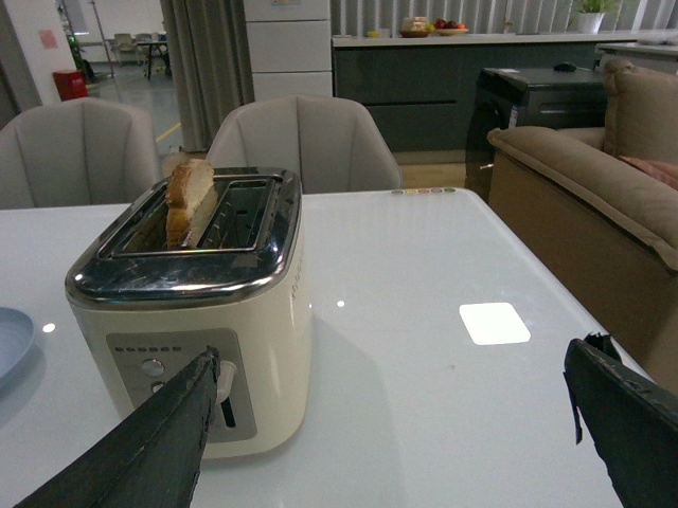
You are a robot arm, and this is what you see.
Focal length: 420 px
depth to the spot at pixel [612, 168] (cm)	120.6
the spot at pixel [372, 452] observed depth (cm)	37.4
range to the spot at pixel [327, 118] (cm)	105.7
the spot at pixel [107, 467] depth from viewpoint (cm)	6.5
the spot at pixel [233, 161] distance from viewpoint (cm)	100.9
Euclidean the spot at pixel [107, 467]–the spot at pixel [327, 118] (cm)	106.5
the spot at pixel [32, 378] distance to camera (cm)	45.5
